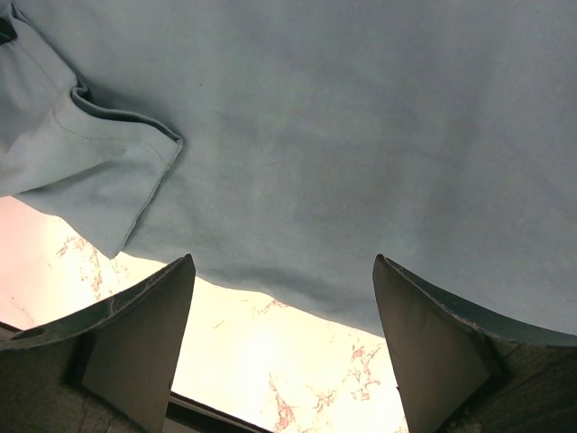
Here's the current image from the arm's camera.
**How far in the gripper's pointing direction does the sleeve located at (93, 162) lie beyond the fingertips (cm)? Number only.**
10.4

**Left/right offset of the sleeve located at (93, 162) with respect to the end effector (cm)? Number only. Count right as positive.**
-13.0

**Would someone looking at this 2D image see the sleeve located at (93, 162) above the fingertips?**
yes

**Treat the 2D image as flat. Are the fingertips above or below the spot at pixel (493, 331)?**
above

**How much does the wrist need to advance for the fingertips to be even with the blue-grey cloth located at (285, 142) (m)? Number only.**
0.085

